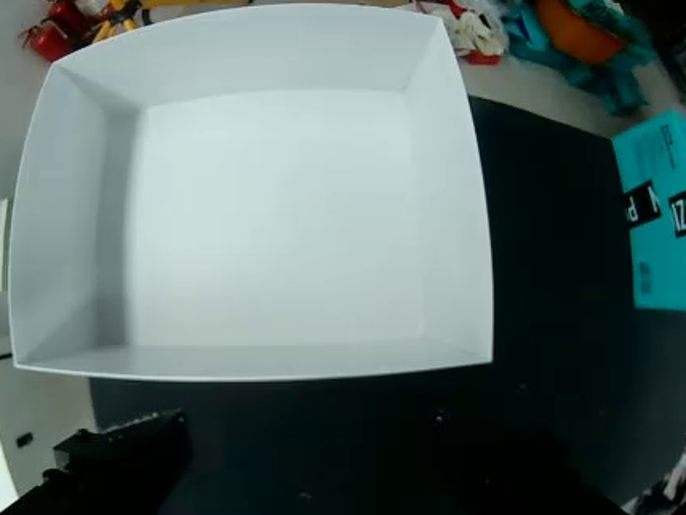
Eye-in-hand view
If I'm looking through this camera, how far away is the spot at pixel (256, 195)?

Somewhere near 34.4 cm.

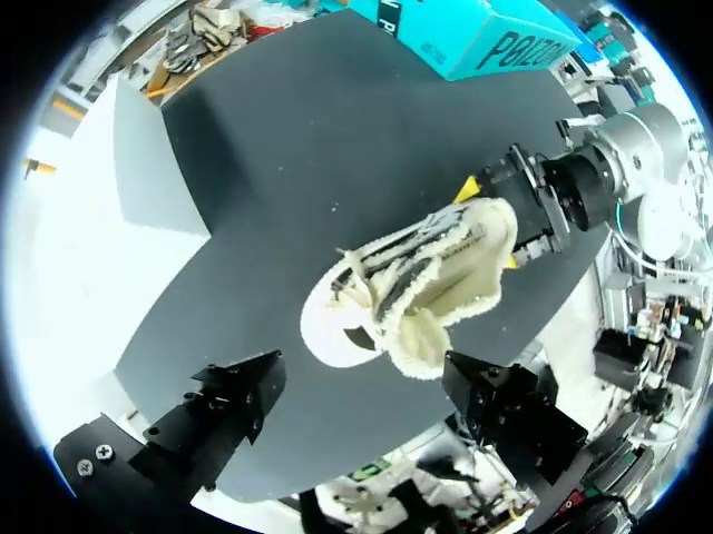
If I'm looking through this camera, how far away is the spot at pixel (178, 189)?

Somewhere near 20.9 cm.

